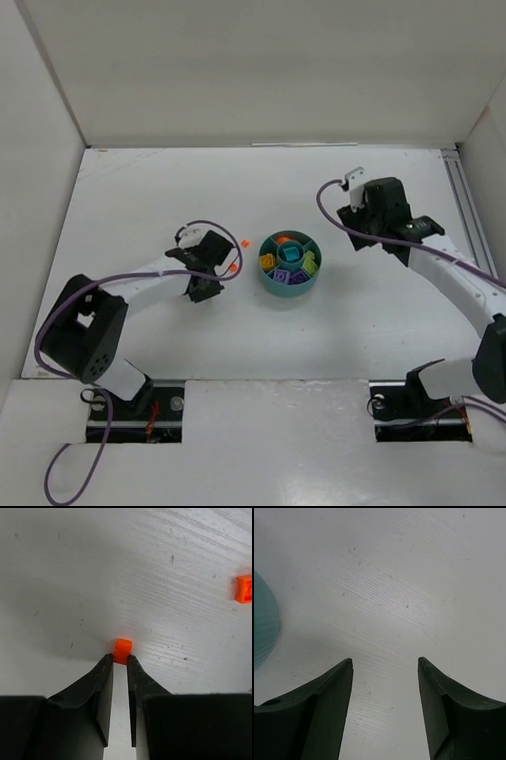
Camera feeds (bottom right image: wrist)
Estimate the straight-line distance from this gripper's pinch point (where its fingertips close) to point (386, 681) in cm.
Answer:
15.1

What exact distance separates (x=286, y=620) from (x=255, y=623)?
9.8 centimetres

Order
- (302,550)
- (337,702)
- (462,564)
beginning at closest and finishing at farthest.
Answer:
1. (337,702)
2. (302,550)
3. (462,564)

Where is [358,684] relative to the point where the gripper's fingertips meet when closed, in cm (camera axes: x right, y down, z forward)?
(-3.3, 4.8, 13.6)

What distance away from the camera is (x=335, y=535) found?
26.0 centimetres

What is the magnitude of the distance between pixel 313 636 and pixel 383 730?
16.7cm

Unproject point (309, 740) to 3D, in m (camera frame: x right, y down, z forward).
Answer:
(-0.024, 0.037, 0.073)

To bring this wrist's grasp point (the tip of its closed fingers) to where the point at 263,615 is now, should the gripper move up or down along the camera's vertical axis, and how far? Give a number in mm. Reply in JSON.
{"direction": "up", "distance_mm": 36}

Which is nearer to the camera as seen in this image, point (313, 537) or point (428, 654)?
point (313, 537)

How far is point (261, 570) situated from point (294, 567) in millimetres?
36

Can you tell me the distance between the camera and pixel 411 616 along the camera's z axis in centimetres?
28.9

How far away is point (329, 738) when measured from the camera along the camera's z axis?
0.09 m

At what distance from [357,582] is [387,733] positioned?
8.60 inches

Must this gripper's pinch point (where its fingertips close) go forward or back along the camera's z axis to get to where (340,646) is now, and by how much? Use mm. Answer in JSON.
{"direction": "forward", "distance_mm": 127}

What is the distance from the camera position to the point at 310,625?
266 mm

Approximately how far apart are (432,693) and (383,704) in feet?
0.71

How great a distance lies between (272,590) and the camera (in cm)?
25.4

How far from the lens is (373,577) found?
27.4 cm

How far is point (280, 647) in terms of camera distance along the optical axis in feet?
0.86

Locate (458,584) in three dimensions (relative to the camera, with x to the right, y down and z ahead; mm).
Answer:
(116, -73, 298)

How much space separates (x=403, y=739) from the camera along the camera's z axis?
30.7 cm

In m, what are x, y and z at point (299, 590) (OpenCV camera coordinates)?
(-0.098, -0.053, 0.259)

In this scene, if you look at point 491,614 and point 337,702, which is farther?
point 491,614

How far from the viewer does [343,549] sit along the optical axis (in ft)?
0.86

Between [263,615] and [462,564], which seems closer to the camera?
[263,615]

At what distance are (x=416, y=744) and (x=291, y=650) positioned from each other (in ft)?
0.75

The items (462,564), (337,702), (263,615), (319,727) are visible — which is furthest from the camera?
(462,564)
